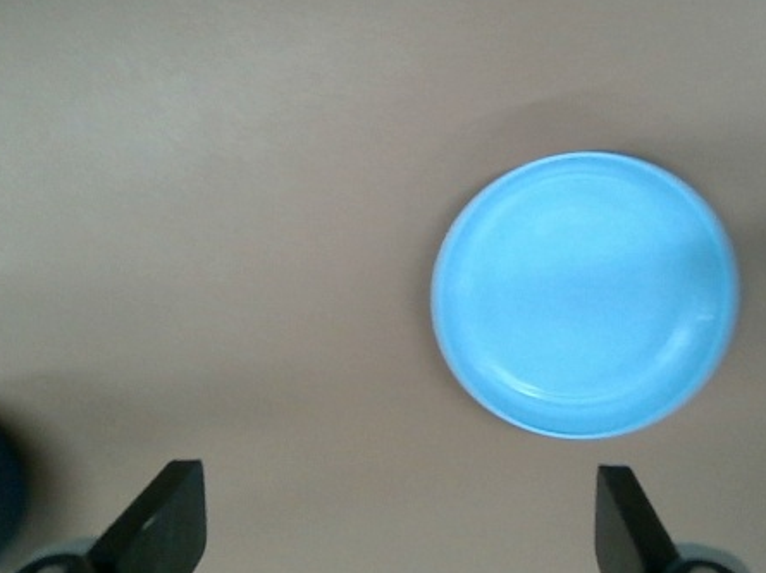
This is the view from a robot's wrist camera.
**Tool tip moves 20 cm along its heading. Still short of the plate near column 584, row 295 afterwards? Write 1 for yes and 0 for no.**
1

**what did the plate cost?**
Can't tell the price from a photo.

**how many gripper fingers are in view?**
two

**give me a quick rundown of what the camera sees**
A light blue round plate sits on a plain beige-grey surface, right of center. Dark gripper fingers show at the bottom, and part of a dark rounded object is cut off at the left edge.

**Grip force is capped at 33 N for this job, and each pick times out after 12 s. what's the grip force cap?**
It's capped at 33 N.

